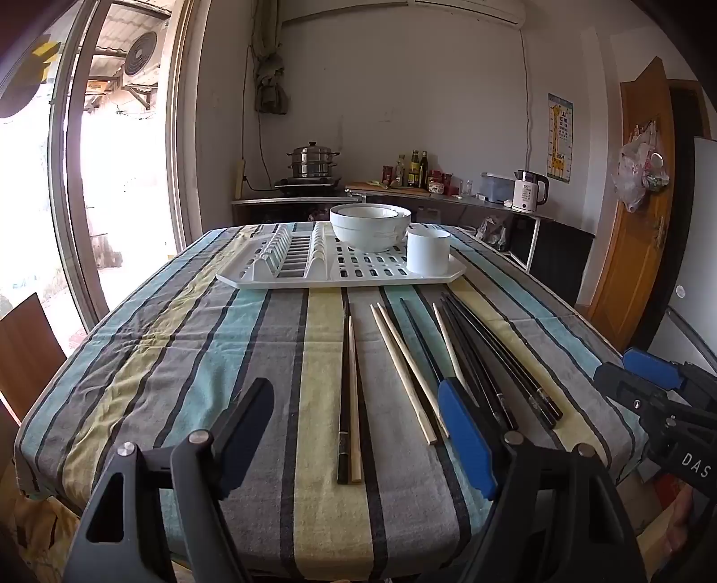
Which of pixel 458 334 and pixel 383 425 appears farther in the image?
pixel 458 334

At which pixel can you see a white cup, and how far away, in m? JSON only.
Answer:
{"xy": [428, 252], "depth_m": 0.389}

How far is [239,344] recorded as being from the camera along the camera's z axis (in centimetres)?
26.6

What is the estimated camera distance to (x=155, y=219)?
1122 mm

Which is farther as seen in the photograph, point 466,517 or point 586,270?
point 586,270

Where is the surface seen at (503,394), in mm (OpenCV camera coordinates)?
(134, 77, 213)

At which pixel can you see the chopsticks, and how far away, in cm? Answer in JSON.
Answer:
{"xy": [409, 356], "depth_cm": 25.3}

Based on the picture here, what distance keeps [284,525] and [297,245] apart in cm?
50.0

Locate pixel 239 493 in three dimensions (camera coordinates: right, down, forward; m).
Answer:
(-0.071, 0.114, 0.132)

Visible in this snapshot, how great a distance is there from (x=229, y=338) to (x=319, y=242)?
0.245 metres

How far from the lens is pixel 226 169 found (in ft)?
4.051

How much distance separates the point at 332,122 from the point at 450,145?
78.9cm

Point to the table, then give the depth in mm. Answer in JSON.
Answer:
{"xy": [179, 341], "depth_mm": 262}

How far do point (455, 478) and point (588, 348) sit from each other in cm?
27.5

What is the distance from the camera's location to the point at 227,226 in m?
1.382

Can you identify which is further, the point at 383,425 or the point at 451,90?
the point at 451,90

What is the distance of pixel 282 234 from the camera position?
534 mm

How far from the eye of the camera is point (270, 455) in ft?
0.528

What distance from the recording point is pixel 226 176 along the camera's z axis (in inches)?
49.69

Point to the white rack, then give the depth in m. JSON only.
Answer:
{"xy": [341, 269], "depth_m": 0.433}

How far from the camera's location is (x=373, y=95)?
1.402 m
